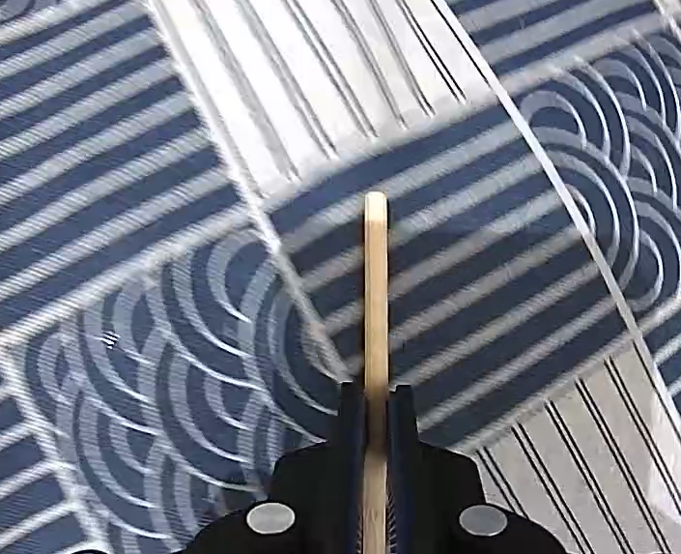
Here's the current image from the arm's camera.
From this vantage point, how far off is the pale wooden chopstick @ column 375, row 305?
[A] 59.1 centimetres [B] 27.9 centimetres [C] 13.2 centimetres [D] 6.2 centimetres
[C] 13.2 centimetres
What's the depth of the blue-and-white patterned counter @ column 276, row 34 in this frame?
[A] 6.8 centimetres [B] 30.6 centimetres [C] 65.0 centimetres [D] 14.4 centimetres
[D] 14.4 centimetres
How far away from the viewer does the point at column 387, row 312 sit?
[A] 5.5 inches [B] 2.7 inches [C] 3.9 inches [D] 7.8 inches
[A] 5.5 inches
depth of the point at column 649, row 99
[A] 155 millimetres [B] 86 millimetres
[A] 155 millimetres
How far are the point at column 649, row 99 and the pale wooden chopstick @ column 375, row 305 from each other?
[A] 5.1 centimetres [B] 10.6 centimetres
[B] 10.6 centimetres
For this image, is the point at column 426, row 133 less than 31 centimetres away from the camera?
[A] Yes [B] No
[A] Yes
